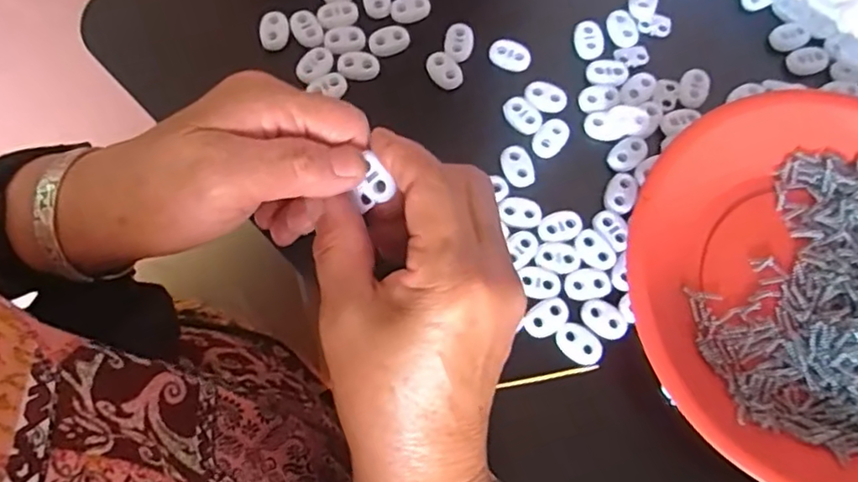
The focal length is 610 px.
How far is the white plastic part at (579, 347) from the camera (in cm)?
29.3
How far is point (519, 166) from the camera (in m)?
0.32
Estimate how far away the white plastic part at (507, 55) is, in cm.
33.7
